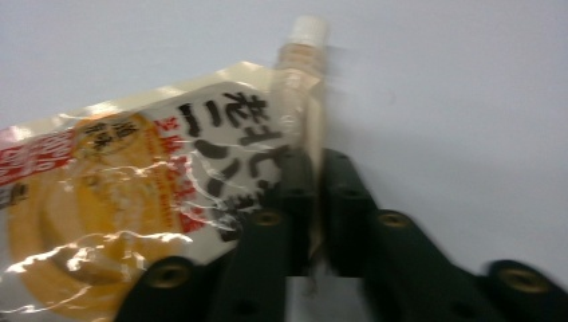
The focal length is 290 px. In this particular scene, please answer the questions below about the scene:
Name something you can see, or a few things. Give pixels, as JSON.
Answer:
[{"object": "clear spouted plastic snack pouch", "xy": [153, 201]}]

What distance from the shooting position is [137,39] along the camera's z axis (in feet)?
0.520

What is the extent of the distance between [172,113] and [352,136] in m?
0.074

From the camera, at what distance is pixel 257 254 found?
0.060 m

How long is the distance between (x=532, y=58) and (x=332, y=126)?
103 mm

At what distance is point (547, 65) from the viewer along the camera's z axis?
0.134 metres

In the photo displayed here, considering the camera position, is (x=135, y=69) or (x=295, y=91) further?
(x=135, y=69)

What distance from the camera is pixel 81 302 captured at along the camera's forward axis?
0.084 metres

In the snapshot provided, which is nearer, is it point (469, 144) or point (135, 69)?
point (469, 144)

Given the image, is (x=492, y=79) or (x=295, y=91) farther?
(x=492, y=79)

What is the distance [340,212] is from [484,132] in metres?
0.086

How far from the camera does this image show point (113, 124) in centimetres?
11.4

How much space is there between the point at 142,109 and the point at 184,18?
0.246 feet

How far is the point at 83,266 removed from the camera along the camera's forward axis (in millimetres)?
86

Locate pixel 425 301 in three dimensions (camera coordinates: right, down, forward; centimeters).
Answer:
(2.4, 2.3, 4.8)

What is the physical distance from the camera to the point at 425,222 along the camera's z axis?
0.103 metres

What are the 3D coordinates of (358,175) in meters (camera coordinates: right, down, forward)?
(0.021, 0.004, 0.082)

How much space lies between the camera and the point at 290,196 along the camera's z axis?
73mm
